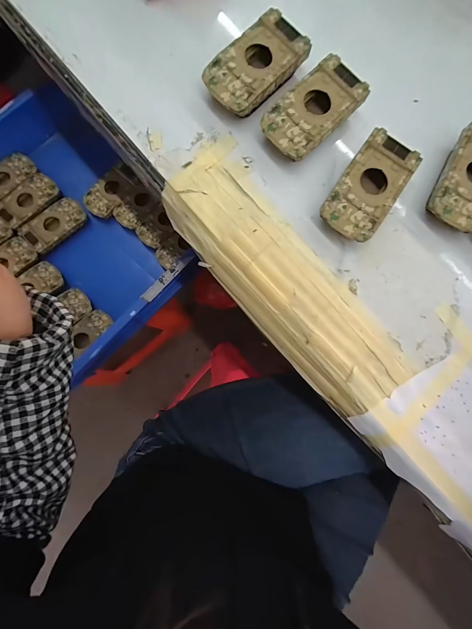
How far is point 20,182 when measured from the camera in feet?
1.446

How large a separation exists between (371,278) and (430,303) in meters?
0.060

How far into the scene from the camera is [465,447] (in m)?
0.241

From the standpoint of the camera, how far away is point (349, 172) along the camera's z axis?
23.8cm

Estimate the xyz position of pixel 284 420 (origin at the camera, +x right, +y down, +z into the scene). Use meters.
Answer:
(0.058, 0.128, 0.335)

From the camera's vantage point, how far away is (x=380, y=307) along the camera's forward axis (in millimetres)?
249

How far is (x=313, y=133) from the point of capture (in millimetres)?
238

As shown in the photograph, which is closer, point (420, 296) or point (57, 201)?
point (420, 296)

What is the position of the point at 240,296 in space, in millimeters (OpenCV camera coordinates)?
(4, -17, 254)

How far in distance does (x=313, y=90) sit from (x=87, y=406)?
0.985 metres

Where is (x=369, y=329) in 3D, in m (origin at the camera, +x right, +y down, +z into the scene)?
(0.116, 0.013, 0.241)

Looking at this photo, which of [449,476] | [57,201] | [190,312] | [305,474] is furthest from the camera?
[190,312]

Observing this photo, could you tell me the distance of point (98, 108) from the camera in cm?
25.7

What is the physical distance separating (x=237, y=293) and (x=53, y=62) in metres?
0.279

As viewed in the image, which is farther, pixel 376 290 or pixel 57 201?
pixel 57 201

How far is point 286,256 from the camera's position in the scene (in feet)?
0.791

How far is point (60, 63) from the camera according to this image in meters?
0.258

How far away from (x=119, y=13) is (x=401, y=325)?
0.397 metres

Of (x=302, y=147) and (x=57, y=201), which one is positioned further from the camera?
(x=57, y=201)

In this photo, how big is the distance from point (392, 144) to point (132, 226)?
370 mm

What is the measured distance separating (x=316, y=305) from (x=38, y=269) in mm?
424

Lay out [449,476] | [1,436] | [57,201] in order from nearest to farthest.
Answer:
[1,436] → [449,476] → [57,201]

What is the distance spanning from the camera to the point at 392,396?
238mm
